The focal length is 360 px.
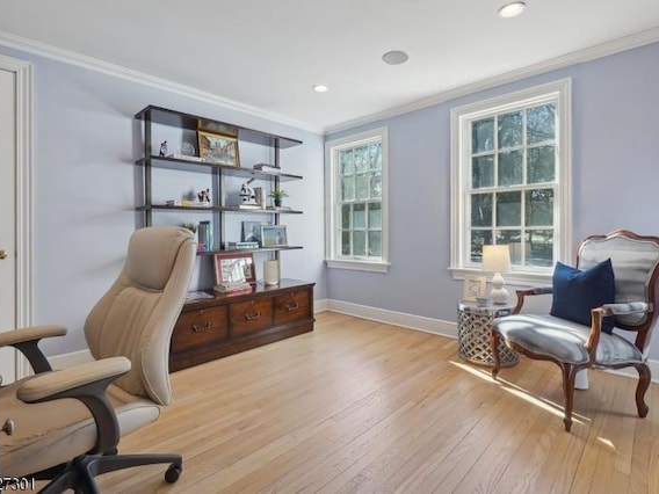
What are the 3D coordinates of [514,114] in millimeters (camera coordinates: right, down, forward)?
(1676, -1202, 3199)

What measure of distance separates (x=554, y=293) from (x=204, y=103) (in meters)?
3.52

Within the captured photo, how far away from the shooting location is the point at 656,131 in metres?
2.42

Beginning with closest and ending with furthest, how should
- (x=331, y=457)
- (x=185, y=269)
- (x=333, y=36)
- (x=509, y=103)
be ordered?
(x=185, y=269)
(x=331, y=457)
(x=333, y=36)
(x=509, y=103)

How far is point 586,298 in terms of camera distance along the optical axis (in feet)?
7.24

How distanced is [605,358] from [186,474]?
2.25 meters

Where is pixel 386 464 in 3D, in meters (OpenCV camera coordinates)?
(0.27, 1.03, 1.70)

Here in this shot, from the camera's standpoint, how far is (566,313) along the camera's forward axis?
2.33 metres

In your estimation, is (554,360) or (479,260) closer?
(554,360)

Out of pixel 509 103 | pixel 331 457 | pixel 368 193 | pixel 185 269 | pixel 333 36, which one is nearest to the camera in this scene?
pixel 185 269

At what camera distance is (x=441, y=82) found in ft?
10.9

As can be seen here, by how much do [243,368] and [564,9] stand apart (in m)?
3.35

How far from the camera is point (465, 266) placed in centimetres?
351

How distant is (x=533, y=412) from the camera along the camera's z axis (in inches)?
83.3

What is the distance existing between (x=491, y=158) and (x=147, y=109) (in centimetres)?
306

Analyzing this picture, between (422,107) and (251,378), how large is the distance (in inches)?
121

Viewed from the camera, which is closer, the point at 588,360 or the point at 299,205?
the point at 588,360

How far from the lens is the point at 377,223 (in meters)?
4.35

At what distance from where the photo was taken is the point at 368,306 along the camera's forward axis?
14.3ft

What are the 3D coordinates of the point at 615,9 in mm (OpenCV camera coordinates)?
(1790, -1485, 2185)

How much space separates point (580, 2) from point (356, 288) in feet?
10.9

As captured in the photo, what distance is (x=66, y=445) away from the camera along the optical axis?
3.81ft

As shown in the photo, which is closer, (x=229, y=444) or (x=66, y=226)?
(x=229, y=444)
